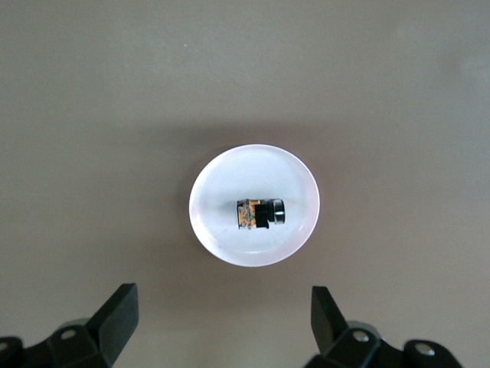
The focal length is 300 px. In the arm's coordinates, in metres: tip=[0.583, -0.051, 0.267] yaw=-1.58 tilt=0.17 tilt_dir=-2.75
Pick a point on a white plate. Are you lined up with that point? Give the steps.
White plate: at (222, 238)
Going straight down, the gripper lands at: (224, 177)
Error right in the image ≈ -0.006 m
Error up in the image ≈ -0.095 m
Image right, in the arm's axes = (cos(yaw), sin(yaw)) = (cos(-1.58), sin(-1.58)) = (-0.009, -1.000)
Image up, in the arm's axes = (-sin(yaw), cos(yaw)) = (1.000, -0.009)
Move = error right × image right + error up × image up = -0.006 × (-0.009, -1.000) + (-0.095) × (1.000, -0.009) = (-0.095, 0.007) m
New position = tip + move = (0.583, -0.051) + (-0.095, 0.007) = (0.488, -0.044) m
Length of the move = √((-0.095)² + 0.007²) = 0.095 m
Lined up (within 0.02 m)? 0.095 ≥ 0.02, so no
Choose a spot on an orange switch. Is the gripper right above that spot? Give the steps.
Orange switch: at (259, 214)
Going straight down, the gripper lands at: (224, 177)
Error right in the image ≈ 0.047 m
Error up in the image ≈ -0.048 m
Image right, in the arm's axes = (cos(yaw), sin(yaw)) = (cos(-1.58), sin(-1.58)) = (-0.009, -1.000)
Image up, in the arm's axes = (-sin(yaw), cos(yaw)) = (1.000, -0.009)
Move = error right × image right + error up × image up = 0.047 × (-0.009, -1.000) + (-0.048) × (1.000, -0.009) = (-0.048, -0.047) m
New position = tip + move = (0.583, -0.051) + (-0.048, -0.047) = (0.535, -0.098) m
Length of the move = √((-0.048)² + (-0.047)²) = 0.067 m
Lined up (within 0.02 m)? 0.067 ≥ 0.02, so no
